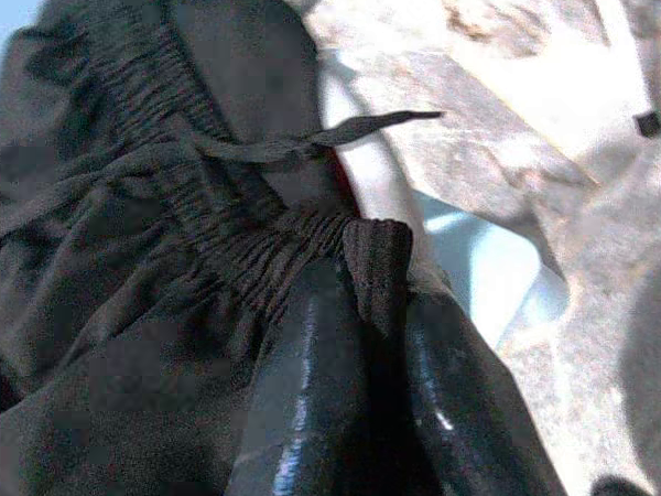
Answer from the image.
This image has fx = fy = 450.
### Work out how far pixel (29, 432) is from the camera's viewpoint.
95 mm

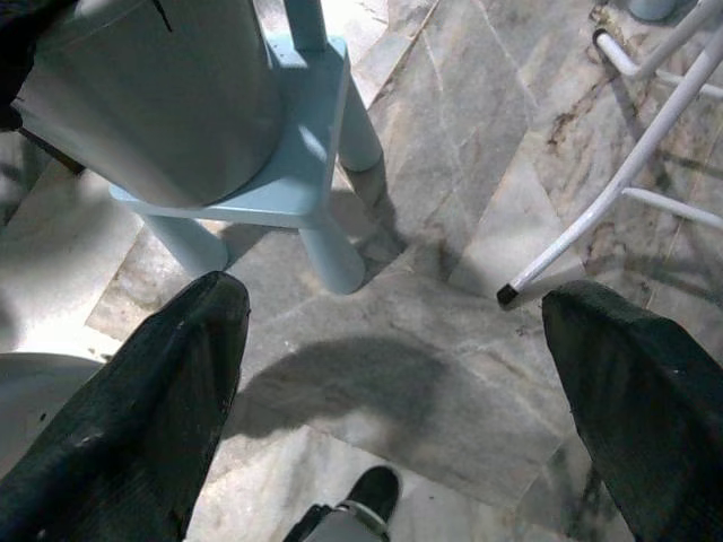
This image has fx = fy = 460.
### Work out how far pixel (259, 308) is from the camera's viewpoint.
815 mm

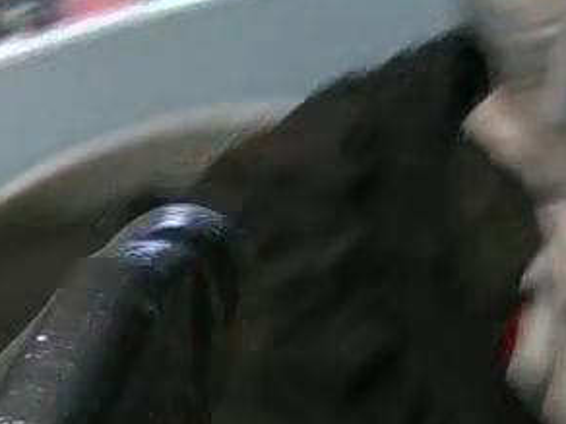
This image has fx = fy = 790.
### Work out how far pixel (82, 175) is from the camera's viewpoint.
498 mm

